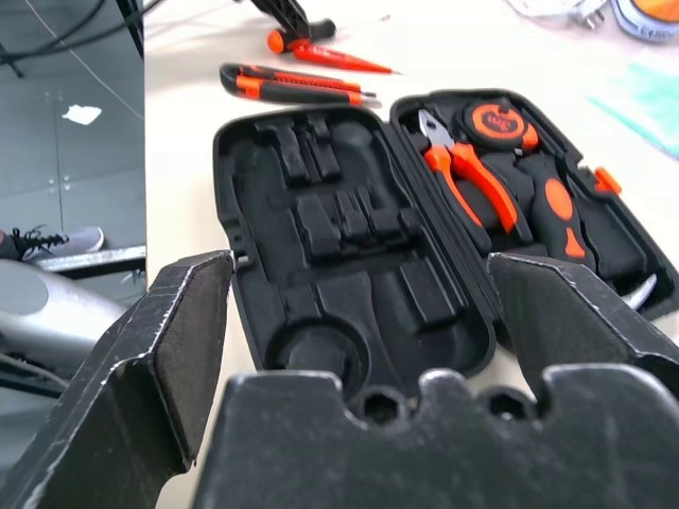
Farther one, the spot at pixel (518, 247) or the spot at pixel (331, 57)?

spot at pixel (331, 57)

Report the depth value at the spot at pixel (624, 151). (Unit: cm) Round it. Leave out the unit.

38

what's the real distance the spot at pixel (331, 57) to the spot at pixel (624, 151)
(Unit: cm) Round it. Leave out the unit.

29

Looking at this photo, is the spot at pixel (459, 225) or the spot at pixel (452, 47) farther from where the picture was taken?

spot at pixel (452, 47)

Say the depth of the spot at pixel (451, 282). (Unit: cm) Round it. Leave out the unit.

27

